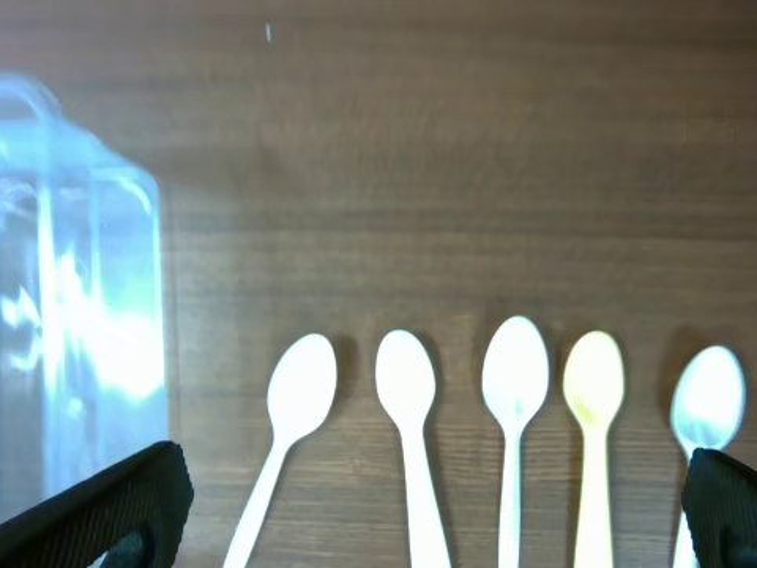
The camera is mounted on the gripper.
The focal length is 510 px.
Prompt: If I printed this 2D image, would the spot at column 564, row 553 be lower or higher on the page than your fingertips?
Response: lower

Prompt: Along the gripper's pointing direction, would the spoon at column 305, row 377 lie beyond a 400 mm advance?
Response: no

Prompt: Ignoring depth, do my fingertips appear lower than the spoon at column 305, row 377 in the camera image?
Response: yes

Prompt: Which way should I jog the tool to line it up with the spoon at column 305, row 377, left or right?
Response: left

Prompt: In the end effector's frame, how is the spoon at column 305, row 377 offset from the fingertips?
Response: 76 mm left / 101 mm down / 172 mm forward

